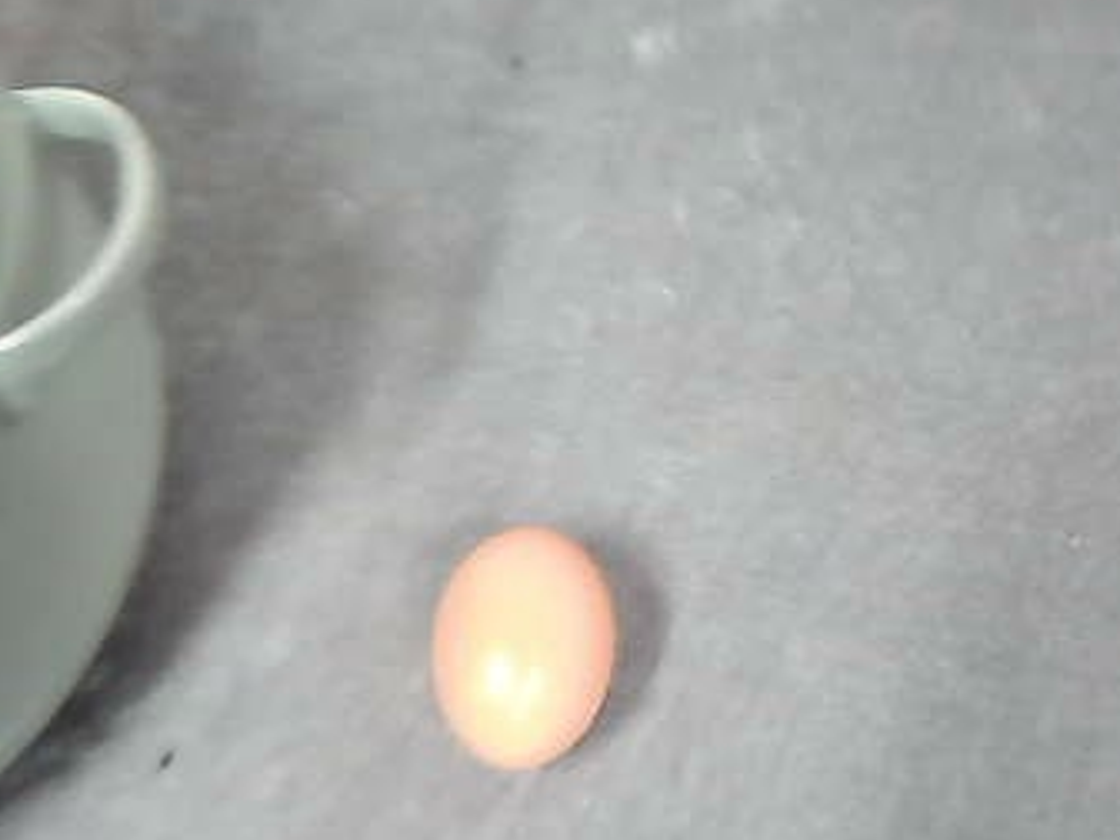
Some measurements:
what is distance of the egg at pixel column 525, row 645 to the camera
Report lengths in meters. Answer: Roughly 0.339 m
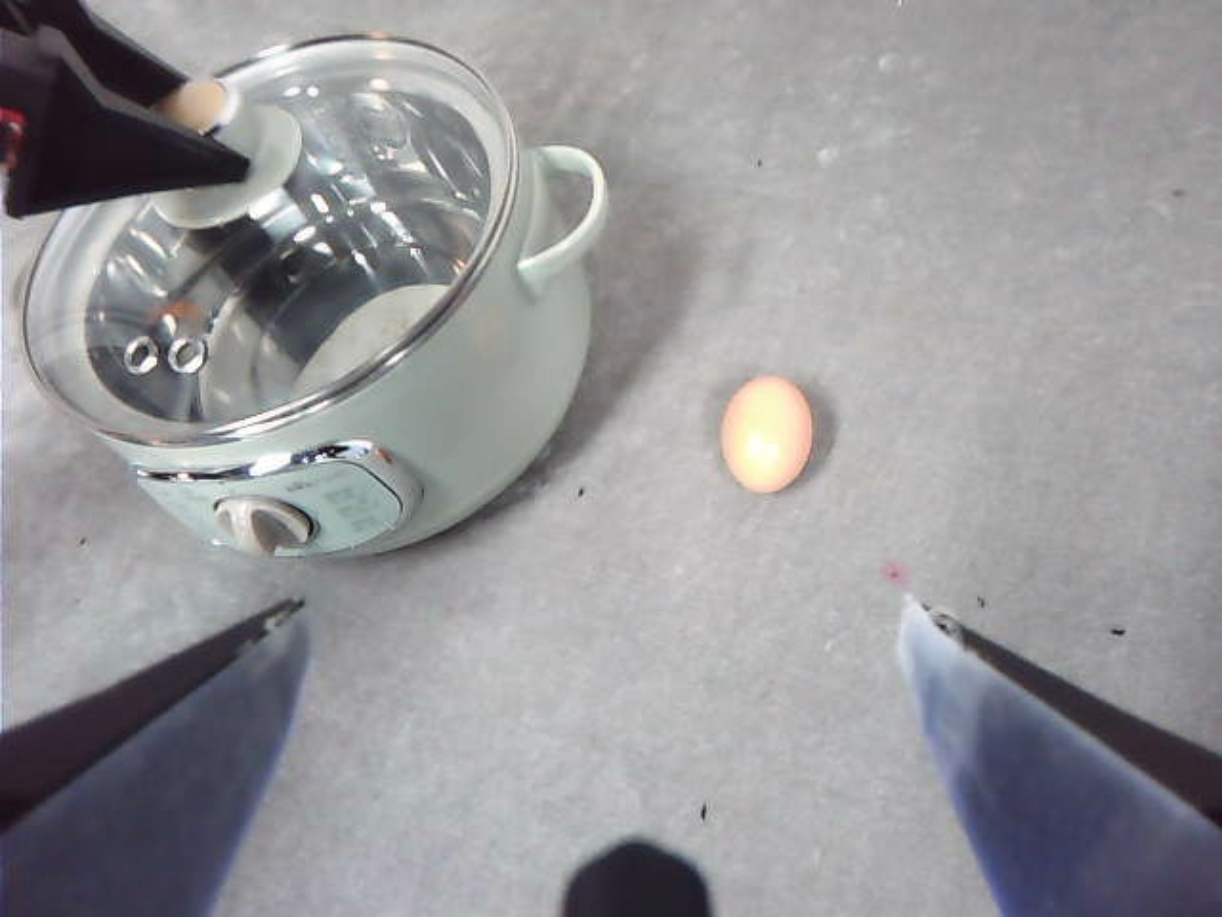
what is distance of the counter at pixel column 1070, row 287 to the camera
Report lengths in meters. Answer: Roughly 0.432 m
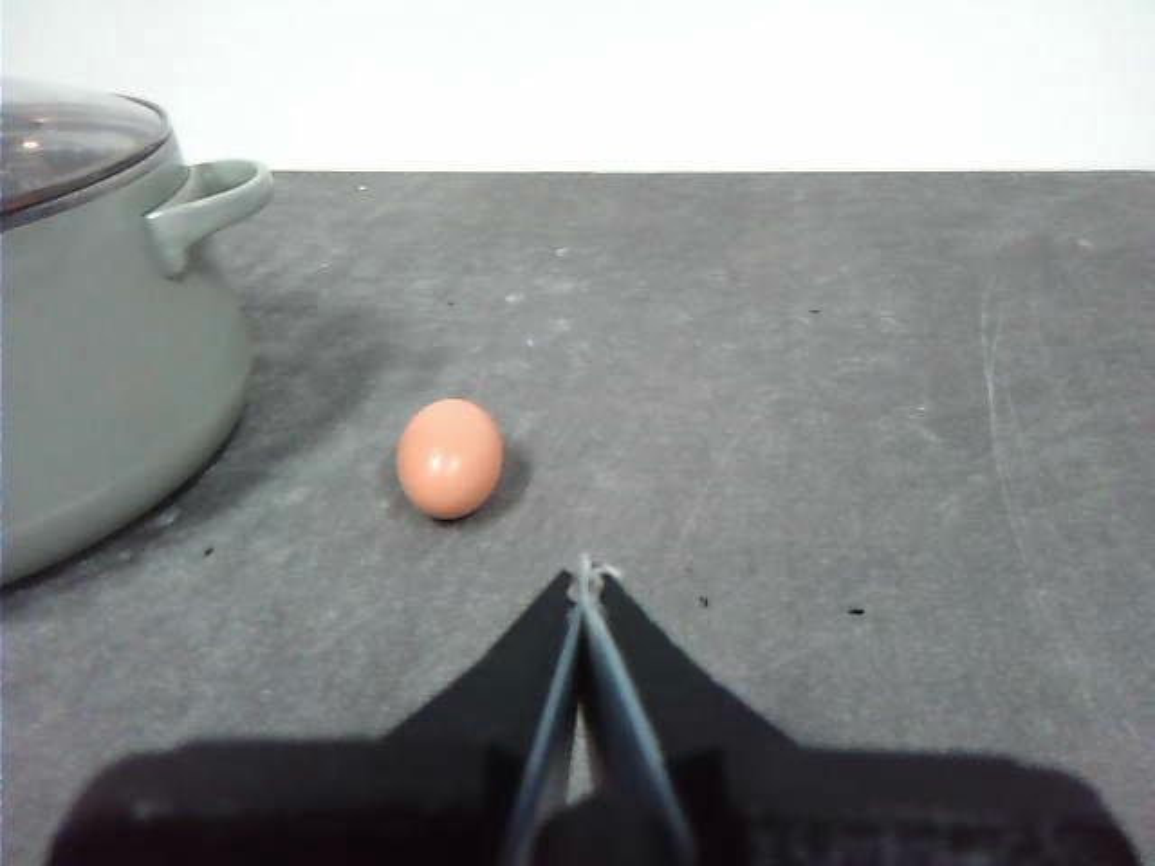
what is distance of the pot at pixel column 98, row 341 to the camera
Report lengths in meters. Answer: Roughly 0.287 m
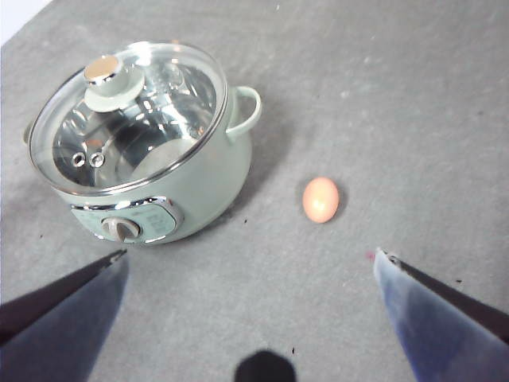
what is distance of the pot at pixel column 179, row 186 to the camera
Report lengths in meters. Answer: Roughly 0.372 m
